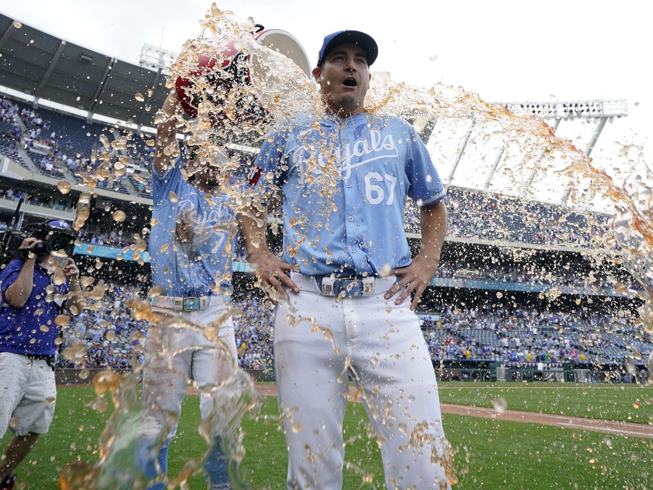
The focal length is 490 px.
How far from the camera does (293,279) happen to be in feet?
6.55

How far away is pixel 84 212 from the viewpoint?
2.71 meters

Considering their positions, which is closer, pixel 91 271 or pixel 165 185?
pixel 165 185

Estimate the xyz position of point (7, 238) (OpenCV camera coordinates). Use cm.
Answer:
(-241, -5, 370)

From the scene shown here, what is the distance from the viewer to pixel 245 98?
3141 millimetres

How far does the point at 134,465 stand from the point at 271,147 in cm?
138

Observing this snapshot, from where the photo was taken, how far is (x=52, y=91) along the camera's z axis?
2661cm

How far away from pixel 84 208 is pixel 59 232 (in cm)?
108

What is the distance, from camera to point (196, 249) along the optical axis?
128 inches

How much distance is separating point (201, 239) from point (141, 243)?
804 mm

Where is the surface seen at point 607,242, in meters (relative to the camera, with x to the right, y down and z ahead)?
(2.37, -0.02, 4.13)

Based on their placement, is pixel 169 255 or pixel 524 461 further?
pixel 524 461

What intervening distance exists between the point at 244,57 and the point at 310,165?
1.51m

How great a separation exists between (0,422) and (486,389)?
1667 centimetres

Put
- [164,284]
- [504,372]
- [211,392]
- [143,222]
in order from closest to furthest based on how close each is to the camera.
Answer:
[211,392], [164,284], [504,372], [143,222]

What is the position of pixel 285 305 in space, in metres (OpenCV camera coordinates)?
(-0.16, 0.24, 1.95)

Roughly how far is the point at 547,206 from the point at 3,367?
3194cm

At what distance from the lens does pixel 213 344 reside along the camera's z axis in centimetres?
307

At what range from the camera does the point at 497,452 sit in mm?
6020

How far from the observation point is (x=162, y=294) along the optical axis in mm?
3189

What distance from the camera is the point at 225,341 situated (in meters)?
2.91

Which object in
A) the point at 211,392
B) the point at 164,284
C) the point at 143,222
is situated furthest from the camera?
the point at 143,222
